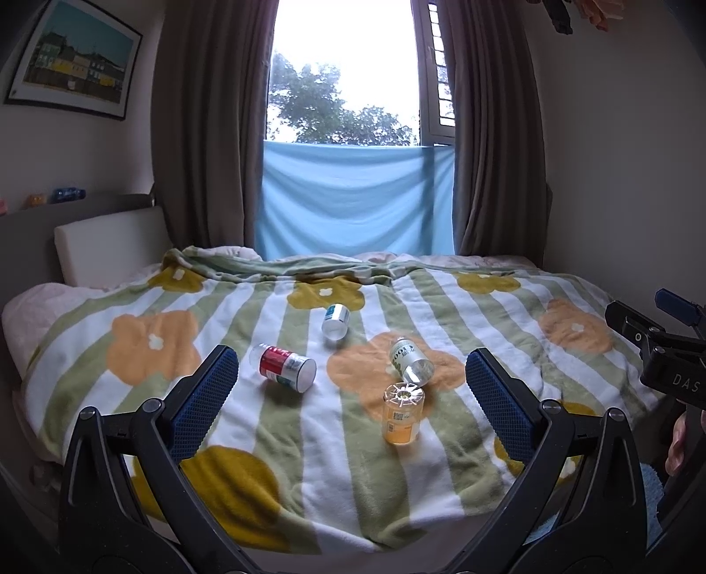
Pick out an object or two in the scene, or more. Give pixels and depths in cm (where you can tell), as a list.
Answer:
- blue-labelled clear cup (336, 321)
- red-labelled clear cup (285, 367)
- orange-tinted cup (404, 413): 33.4 cm
- green-labelled clear cup (411, 364)

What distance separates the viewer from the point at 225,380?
3.79 inches

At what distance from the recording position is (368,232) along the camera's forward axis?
58.12 inches

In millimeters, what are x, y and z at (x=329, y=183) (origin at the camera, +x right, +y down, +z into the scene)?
(-121, -466, 1386)

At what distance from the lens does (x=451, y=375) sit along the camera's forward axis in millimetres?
492

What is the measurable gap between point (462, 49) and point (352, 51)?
639 millimetres

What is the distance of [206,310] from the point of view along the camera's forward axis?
68.6 centimetres

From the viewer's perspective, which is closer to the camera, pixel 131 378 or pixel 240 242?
pixel 131 378

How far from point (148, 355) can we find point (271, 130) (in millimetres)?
1276

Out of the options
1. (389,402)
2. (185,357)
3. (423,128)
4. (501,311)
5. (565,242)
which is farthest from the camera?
(423,128)

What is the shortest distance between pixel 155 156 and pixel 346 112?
3.463ft

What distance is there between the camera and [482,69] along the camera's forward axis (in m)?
1.064

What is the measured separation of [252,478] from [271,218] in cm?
130.8

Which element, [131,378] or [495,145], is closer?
[131,378]

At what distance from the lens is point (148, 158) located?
1050 mm

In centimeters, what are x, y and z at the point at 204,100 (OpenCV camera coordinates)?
(-72.7, -84.5, 100.4)

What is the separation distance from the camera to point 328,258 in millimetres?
1073

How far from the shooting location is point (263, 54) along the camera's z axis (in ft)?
3.209
